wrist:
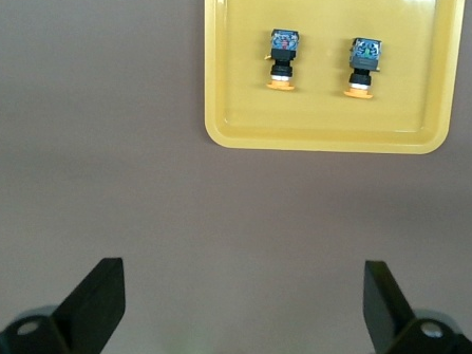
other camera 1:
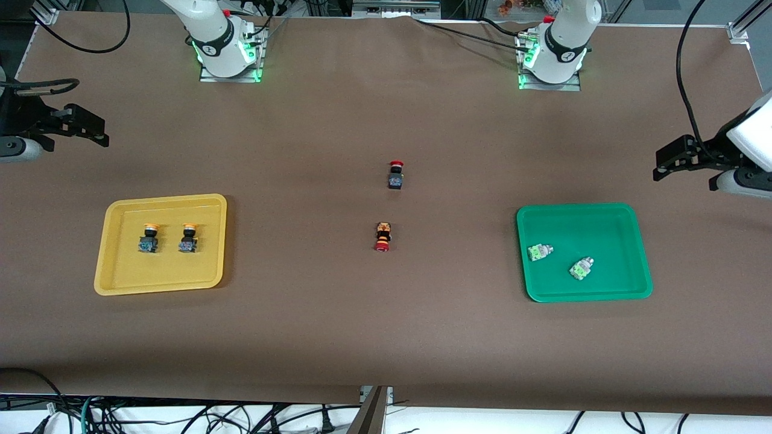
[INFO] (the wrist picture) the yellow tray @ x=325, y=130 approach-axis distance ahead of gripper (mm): 424
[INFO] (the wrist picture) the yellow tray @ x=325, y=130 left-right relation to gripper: right
